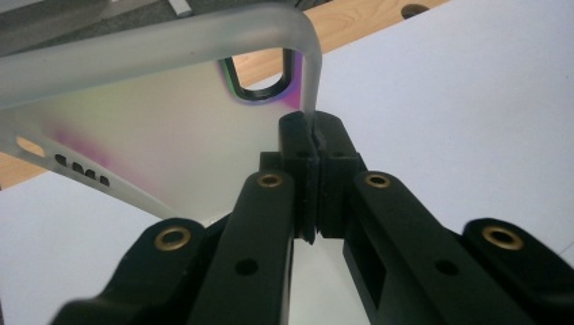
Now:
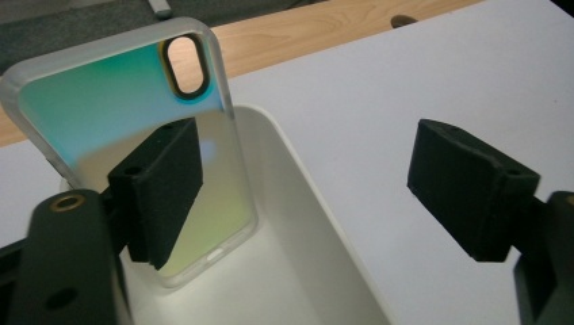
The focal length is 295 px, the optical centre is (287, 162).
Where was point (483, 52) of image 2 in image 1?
[494, 34]
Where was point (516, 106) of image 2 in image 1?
[526, 85]
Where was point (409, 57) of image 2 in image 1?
[419, 47]
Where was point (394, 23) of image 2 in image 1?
[406, 13]
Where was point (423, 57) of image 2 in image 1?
[432, 46]
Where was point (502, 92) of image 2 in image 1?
[512, 73]
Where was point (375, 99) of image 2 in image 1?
[387, 90]
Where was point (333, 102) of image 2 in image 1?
[348, 96]
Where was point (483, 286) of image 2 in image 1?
hidden
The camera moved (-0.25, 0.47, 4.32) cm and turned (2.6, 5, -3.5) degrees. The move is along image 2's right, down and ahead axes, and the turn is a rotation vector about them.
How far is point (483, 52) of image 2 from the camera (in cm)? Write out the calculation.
In image 1: (494, 34)
Lens distortion: small
Without the rotation = (494, 34) rotated by (-2.6, -5, 3.5) degrees = (461, 67)
Shift in x = 461 − 483 = -22 px
Pixels from centre = 461 − 287 = 174 px
Depth = (focal length × move right − pixels from centre × move ahead) / shift = (295 × (-0.25) − 174 × 4.32) / (-22) = (-73.75 − 751.68) / (-22) = -825.43 / (-22) = 37.5 cm
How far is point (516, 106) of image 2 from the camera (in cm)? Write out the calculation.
In image 1: (526, 85)
Lens distortion: small
Without the rotation = (526, 85) rotated by (-2.6, -5, 3.5) degrees = (488, 116)
Shift in x = 488 − 516 = -28 px
Pixels from centre = 488 − 287 = 201 px
Depth = (focal length × move right − pixels from centre × move ahead) / shift = (295 × (-0.25) − 201 × 4.32) / (-28) = (-73.75 − 868.32) / (-28) = -942.07 / (-28) = 33.6 cm
